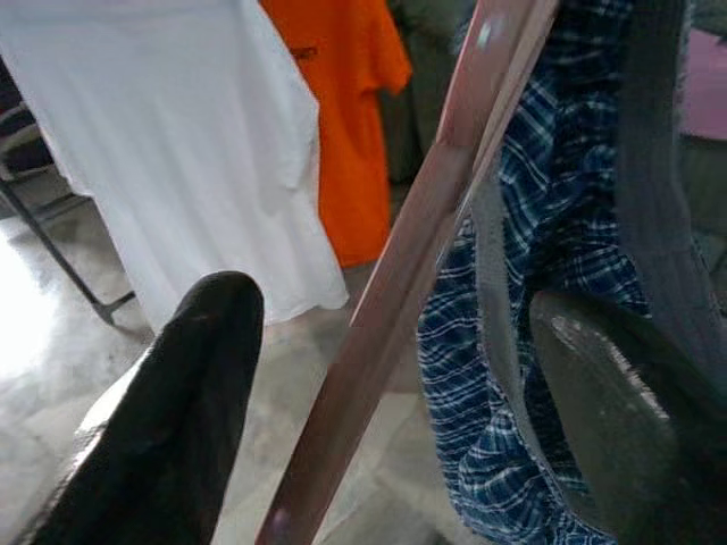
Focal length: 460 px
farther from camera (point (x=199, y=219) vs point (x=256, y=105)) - point (x=199, y=219)
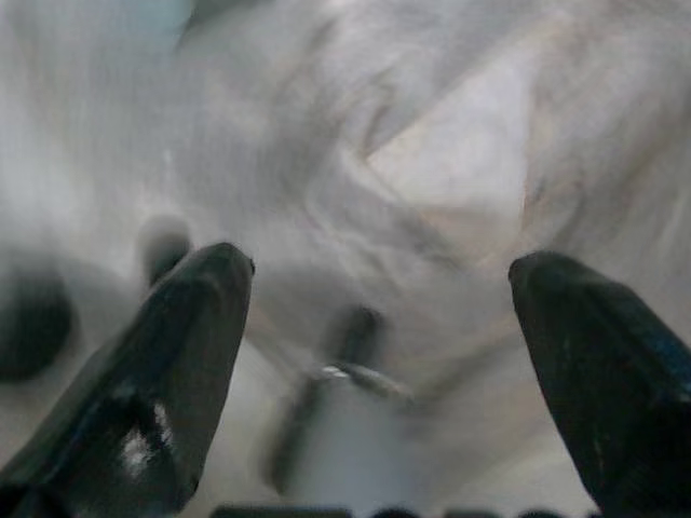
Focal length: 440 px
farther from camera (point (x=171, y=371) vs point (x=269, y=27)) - point (x=269, y=27)
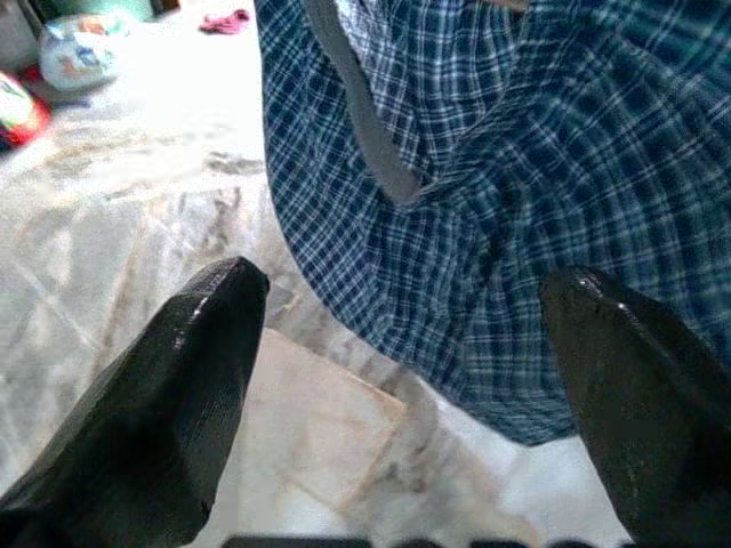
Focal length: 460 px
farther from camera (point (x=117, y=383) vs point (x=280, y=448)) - point (x=280, y=448)
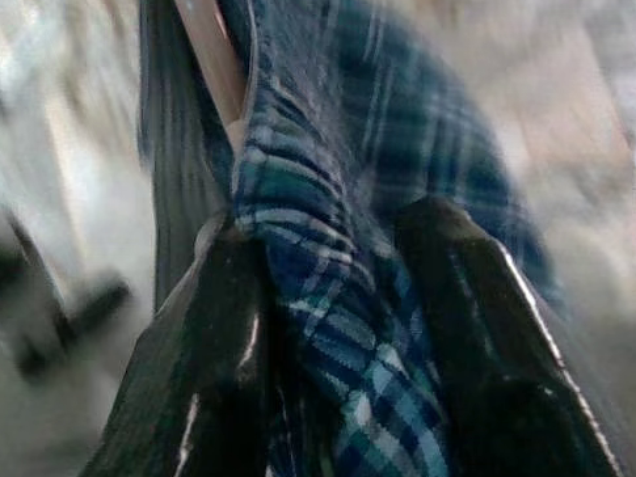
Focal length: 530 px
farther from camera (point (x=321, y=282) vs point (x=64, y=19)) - point (x=64, y=19)
